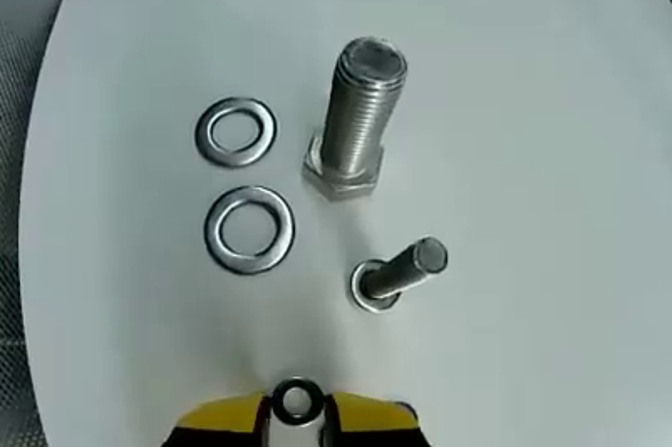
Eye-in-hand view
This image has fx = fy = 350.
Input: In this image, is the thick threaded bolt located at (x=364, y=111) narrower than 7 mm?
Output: No.
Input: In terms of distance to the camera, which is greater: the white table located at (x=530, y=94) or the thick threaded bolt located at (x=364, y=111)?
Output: white table
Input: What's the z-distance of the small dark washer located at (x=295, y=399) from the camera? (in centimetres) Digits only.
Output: 12.4
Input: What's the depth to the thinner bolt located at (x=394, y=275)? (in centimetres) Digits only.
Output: 9.4
